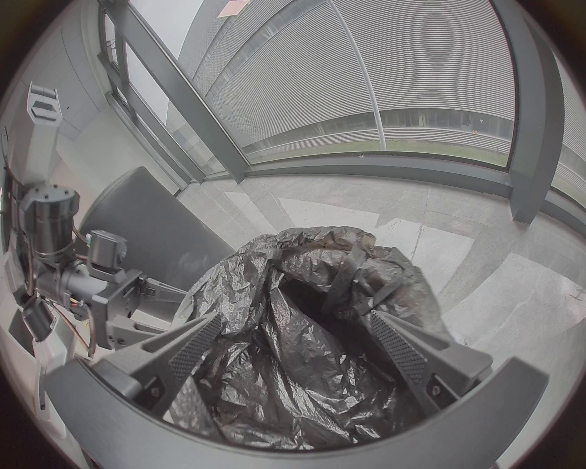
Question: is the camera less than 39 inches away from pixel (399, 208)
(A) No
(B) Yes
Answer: B

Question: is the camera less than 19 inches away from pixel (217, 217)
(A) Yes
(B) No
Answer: B

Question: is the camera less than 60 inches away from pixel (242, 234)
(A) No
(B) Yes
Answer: B

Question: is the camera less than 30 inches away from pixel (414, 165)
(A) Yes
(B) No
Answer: A

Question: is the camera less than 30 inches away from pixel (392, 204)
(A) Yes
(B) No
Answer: A

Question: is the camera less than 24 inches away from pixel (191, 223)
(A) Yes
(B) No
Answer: A

